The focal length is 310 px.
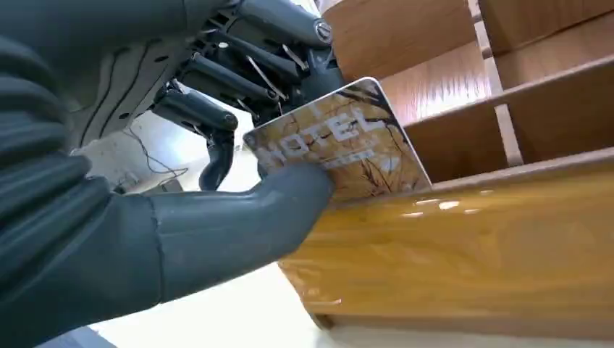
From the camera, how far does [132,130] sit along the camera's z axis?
1034 millimetres

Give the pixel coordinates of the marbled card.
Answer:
(340, 145)
